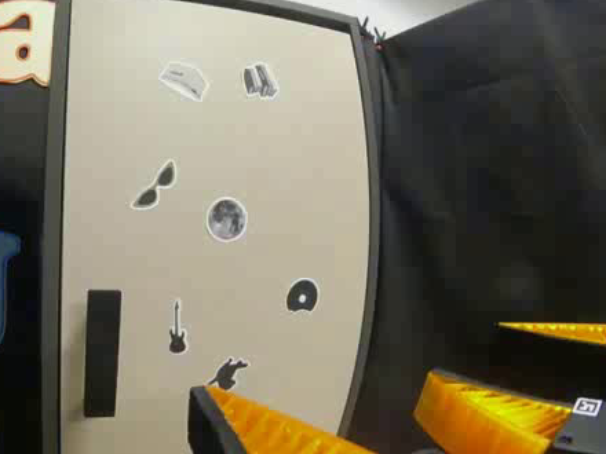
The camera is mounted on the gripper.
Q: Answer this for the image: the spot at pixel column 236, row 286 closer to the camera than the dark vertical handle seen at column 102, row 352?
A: No
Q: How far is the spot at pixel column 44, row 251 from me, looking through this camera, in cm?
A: Around 32.9 centimeters
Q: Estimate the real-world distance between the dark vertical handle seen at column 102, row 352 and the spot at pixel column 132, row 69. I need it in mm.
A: Around 305 millimeters
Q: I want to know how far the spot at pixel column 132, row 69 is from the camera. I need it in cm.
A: Around 37.6 centimeters
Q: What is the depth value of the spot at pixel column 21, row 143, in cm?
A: Around 66.1 centimeters
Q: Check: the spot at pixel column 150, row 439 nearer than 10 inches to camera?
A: No
